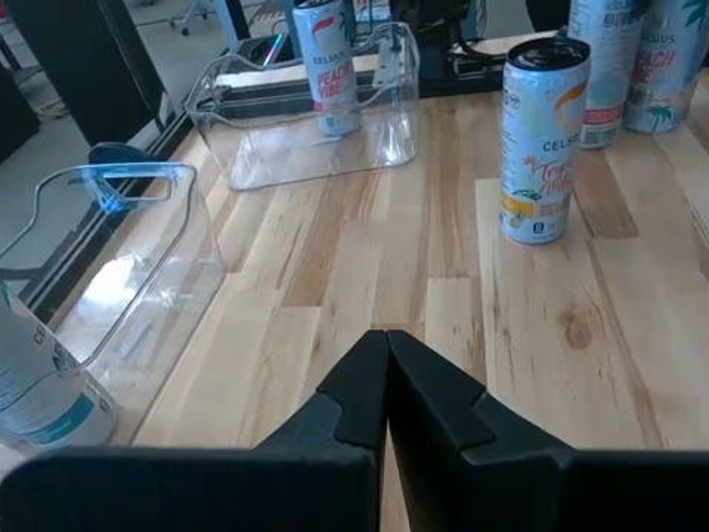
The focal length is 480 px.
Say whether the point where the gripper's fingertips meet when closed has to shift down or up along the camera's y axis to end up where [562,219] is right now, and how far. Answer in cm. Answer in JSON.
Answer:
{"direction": "up", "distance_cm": 6.0}

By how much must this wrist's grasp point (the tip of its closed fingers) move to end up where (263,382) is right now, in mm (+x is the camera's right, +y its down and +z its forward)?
(-78, 69, 255)

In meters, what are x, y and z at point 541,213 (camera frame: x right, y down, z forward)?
(0.153, -0.043, 0.395)

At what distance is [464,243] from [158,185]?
39.8 centimetres

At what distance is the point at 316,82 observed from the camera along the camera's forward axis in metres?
0.55

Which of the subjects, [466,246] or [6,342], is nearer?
[6,342]

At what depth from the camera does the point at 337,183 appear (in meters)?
0.55

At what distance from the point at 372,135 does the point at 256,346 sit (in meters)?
0.30

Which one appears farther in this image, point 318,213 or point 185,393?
point 318,213

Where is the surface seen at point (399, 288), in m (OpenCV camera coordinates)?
(0.038, 0.020, 0.410)

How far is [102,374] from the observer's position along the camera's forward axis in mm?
398

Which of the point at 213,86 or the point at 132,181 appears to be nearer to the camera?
the point at 132,181

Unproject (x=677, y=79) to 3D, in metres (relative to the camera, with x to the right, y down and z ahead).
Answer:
(0.315, -0.182, 0.468)

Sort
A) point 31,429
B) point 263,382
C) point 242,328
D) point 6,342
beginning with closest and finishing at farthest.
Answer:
point 6,342, point 31,429, point 263,382, point 242,328

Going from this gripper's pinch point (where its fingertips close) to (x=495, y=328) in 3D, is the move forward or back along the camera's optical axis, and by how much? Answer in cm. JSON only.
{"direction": "forward", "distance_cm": 25.3}

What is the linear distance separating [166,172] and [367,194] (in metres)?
0.21

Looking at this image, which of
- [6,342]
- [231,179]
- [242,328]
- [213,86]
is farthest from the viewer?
[213,86]

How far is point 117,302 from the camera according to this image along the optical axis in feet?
1.52

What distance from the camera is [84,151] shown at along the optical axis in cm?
297.8

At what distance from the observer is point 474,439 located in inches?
2.37

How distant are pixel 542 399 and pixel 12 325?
1.079 ft

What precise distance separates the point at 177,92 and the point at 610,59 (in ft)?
10.46

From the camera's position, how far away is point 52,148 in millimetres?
3112

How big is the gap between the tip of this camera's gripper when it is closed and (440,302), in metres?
0.29

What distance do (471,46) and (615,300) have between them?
0.50m

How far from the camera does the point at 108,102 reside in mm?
2650

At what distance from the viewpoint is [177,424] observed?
349 millimetres
